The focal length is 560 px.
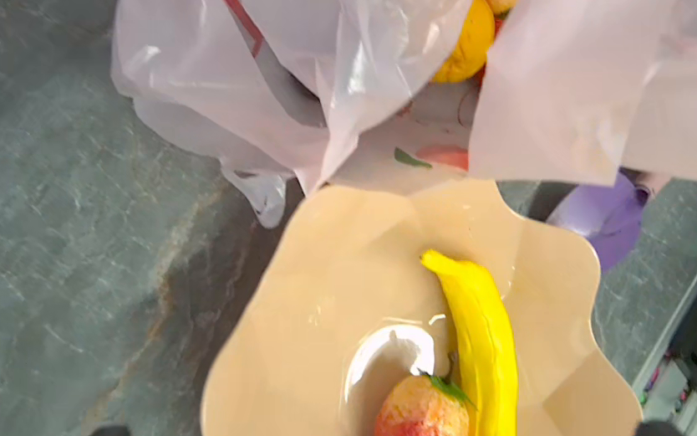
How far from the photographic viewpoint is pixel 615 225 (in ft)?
1.370

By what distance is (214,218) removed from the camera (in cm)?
33.3

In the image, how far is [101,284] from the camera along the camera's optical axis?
0.310 m

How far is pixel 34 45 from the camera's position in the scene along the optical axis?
0.306 m

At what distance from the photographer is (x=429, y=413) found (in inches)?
12.21

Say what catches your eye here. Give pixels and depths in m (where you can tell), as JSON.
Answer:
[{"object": "orange tangerine", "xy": [466, 46]}, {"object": "yellow banana", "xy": [481, 427], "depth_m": 0.317}]

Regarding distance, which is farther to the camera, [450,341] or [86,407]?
[450,341]

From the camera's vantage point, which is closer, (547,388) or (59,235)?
(59,235)

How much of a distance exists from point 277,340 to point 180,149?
0.116 metres

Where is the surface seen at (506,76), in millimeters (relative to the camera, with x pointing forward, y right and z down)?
(179, 52, -44)

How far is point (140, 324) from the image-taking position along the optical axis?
12.41 inches

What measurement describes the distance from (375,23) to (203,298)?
0.189m

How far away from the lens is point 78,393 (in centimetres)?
30.3

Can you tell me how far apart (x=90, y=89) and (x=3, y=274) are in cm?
10.0

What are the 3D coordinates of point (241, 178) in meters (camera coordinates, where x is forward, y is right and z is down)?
(0.304, -0.057, -0.022)

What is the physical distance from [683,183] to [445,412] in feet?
1.015

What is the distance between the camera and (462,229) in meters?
0.346

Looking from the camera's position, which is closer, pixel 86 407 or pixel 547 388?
pixel 86 407
